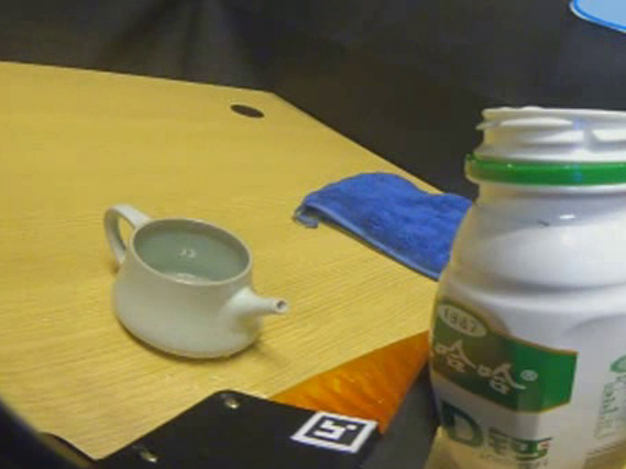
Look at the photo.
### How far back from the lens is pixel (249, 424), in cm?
About 8.6 cm.

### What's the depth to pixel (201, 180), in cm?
About 41.1 cm.

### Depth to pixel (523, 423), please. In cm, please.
About 7.9 cm.

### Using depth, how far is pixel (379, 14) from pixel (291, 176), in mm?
About 333 mm.

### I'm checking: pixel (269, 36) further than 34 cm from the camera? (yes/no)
Yes.

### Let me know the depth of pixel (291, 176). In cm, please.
About 47.6 cm.

